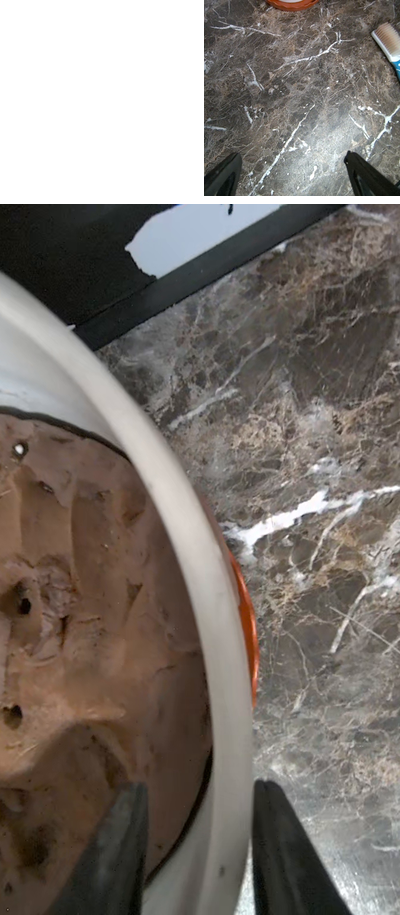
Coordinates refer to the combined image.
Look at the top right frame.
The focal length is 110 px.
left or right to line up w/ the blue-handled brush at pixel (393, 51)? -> Right
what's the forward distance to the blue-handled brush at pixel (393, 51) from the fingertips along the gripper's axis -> 22.0 cm
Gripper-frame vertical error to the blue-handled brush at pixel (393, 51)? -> Up 5.7 cm
